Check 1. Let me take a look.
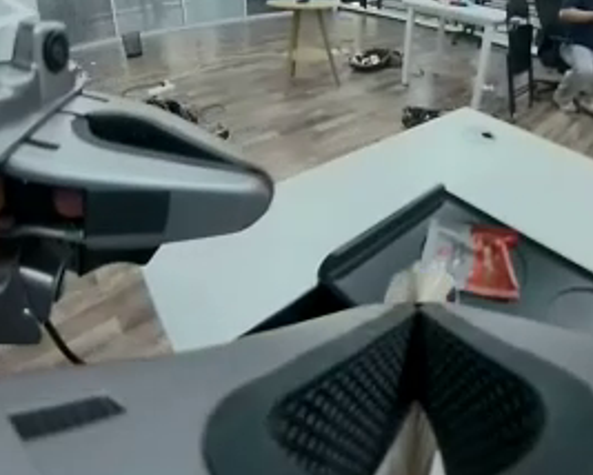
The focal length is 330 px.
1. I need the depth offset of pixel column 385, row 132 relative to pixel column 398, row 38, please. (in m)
-1.44 metres
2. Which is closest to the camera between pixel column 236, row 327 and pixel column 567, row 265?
pixel column 567, row 265
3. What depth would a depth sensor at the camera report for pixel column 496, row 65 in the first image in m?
2.74 metres
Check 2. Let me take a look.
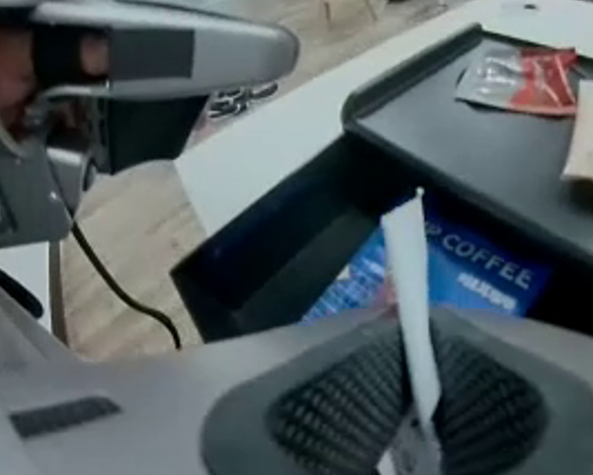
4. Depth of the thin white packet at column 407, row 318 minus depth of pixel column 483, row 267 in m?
-0.04 metres
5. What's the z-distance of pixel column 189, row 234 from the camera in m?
1.45 metres
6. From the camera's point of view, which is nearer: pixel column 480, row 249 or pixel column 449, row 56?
pixel column 480, row 249
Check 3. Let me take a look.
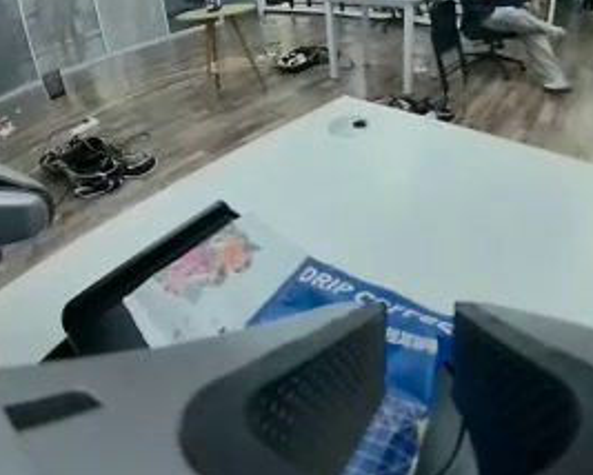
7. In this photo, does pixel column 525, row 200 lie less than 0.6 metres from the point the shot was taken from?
yes
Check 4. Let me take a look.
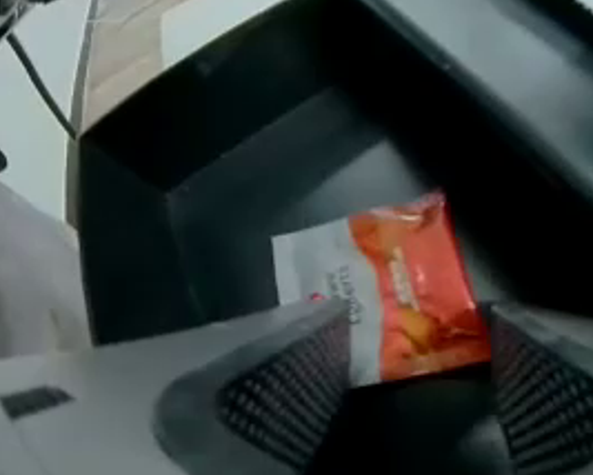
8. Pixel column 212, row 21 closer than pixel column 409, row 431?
no
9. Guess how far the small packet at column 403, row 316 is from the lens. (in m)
0.12 metres
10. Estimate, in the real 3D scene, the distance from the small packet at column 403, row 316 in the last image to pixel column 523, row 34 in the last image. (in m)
0.10 metres
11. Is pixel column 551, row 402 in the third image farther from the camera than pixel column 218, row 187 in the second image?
no
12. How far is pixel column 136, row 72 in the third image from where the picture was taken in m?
3.70 metres
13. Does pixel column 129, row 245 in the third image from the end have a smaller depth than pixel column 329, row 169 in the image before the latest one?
no
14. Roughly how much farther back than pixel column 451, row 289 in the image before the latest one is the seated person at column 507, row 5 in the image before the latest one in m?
1.52 metres
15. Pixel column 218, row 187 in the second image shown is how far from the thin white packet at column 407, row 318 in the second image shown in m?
0.24 metres
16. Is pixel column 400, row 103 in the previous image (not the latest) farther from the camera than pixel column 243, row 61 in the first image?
no
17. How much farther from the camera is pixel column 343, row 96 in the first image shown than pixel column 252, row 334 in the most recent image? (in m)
2.39 metres
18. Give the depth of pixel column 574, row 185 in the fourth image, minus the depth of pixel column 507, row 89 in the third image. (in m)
-2.00 metres
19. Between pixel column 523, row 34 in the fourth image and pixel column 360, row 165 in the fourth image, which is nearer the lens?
pixel column 523, row 34 in the fourth image
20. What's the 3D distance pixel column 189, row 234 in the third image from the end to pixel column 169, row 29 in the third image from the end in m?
1.39 metres
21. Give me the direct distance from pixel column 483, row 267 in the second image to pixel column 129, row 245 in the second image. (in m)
1.63 metres
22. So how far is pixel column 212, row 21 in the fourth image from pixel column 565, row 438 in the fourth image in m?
0.31 metres
